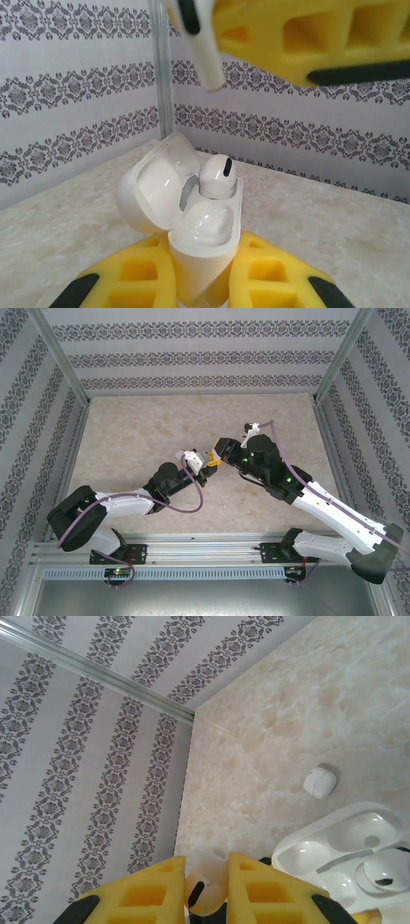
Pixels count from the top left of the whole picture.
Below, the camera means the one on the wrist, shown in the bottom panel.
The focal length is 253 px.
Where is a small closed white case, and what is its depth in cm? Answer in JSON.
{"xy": [320, 782], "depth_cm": 38.6}
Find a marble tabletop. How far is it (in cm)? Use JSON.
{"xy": [288, 712], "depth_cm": 51.4}
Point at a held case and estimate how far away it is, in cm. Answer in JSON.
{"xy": [339, 853], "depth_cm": 11.3}
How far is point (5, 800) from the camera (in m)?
0.587
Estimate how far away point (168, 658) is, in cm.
70.9
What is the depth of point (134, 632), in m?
0.642
